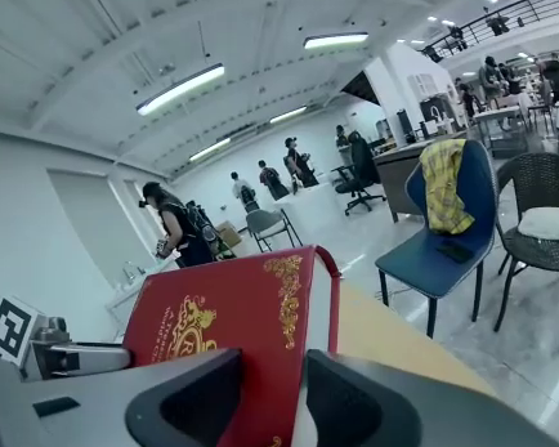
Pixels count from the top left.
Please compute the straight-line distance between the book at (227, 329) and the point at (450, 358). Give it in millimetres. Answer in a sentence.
The real-world distance between the book at (227, 329) and the point at (450, 358) is approximately 513 mm.
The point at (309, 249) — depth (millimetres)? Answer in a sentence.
In camera coordinates, the point at (309, 249) has a depth of 121 mm.
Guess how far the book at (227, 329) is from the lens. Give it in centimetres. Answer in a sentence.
From the lens, the book at (227, 329) is about 11.2 cm away.
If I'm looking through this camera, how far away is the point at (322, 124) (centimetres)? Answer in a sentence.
The depth of the point at (322, 124) is 529.9 cm.
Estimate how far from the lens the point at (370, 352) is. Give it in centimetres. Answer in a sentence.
From the viewpoint of this photo, the point at (370, 352) is 42.2 cm away.
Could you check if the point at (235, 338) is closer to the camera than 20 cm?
Yep
